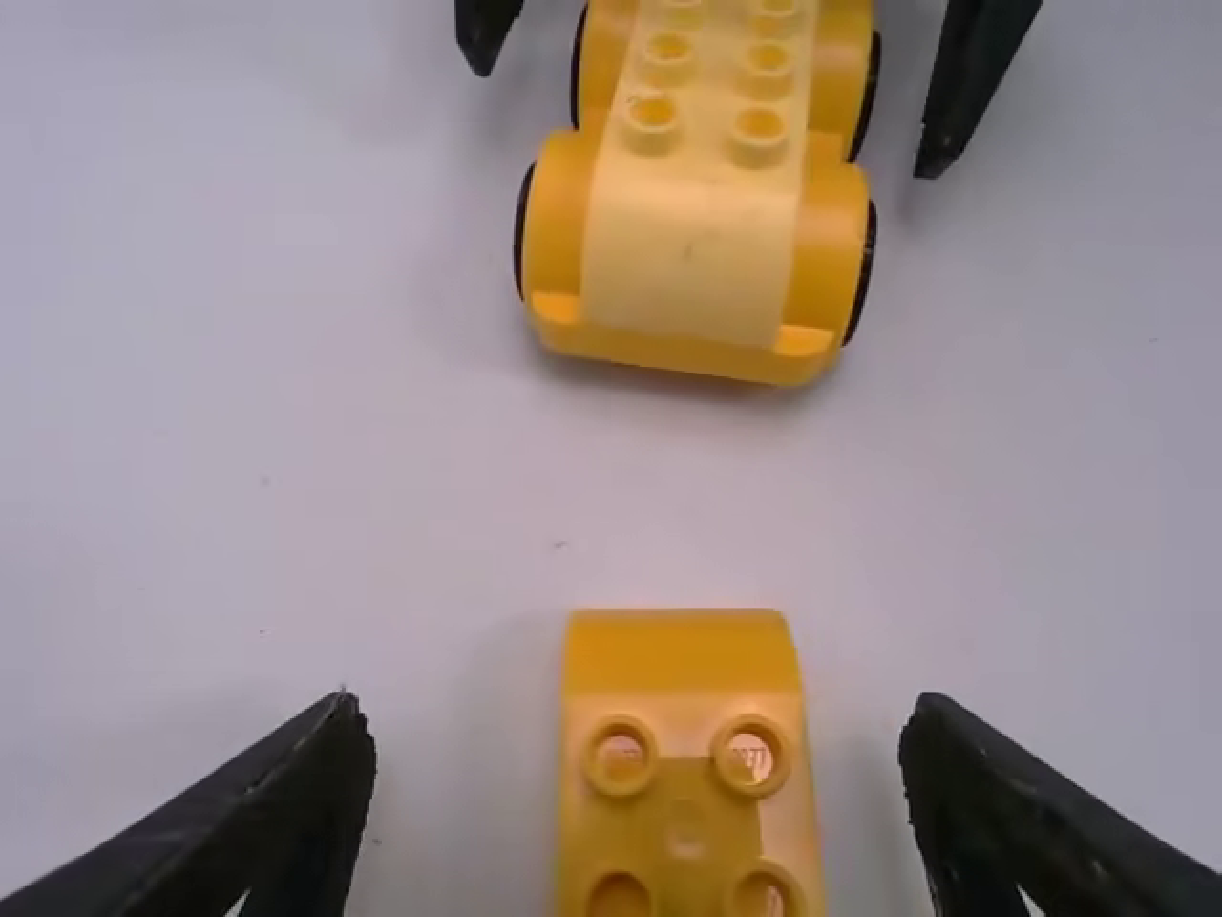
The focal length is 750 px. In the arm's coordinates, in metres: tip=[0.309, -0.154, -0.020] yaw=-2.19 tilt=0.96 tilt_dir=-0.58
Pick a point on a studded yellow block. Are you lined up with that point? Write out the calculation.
Studded yellow block: pixel (684, 763)
Spot straight below the gripper: (631, 736)
Error right in the picture ≈ 0.007 m
Error up in the picture ≈ -0.003 m
Picture right, in the arm's axes = (cos(yaw), sin(yaw)) = (cos(-2.19), sin(-2.19)) = (-0.580, -0.814)
Picture up, in the arm's axes = (-sin(yaw), cos(yaw)) = (0.814, -0.580)
Move = error right · picture right + error up · picture up = 0.007 · (-0.580, -0.814) + (-0.003) · (0.814, -0.580) = (-0.007, -0.004) m
Goal = tip + move = (0.309, -0.154) + (-0.007, -0.004) = (0.302, -0.158) m
Distance to move = √((-0.007)² + (-0.004)²) = 0.008 m
Lined up (within 0.02 m)? 0.008 < 0.02, so yes
